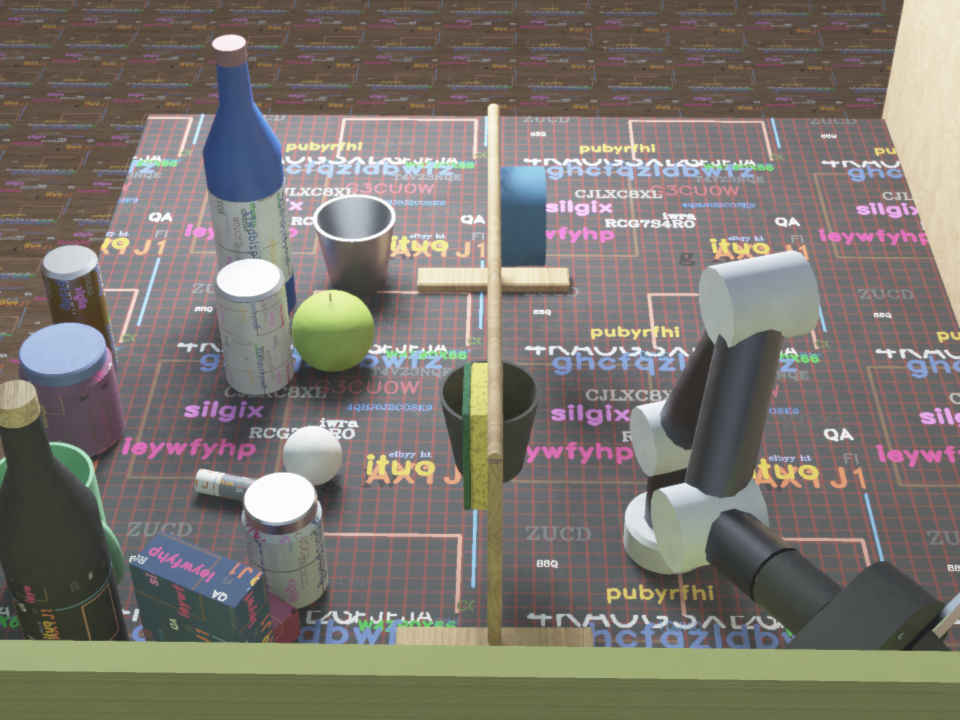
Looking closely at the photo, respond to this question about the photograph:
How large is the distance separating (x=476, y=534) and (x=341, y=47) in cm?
243.8

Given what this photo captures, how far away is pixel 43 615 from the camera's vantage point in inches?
43.89

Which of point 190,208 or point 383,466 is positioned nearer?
point 383,466

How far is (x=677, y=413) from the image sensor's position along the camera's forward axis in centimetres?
117.9

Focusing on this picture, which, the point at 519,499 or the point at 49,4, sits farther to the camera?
the point at 49,4

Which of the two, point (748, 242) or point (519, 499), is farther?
point (748, 242)

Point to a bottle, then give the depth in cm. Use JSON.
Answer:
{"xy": [245, 173], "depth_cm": 145.4}

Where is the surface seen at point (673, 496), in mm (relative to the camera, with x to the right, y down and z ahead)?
(130, 92, 1024)

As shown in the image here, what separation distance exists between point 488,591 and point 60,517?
332 millimetres

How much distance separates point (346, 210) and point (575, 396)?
0.330 m

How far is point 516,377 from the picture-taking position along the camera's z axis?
127.6 centimetres

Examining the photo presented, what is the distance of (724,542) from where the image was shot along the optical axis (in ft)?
3.293

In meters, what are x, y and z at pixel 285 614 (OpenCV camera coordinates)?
(-0.156, 0.205, 1.227)

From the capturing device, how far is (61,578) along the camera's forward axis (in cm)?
109.3

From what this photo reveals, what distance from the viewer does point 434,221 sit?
5.618 feet

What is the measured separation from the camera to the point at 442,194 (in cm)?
175.4

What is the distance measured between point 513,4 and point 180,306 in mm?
2343

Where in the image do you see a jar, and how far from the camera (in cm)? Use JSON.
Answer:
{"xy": [74, 386], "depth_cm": 136.0}

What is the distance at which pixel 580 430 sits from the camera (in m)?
1.444
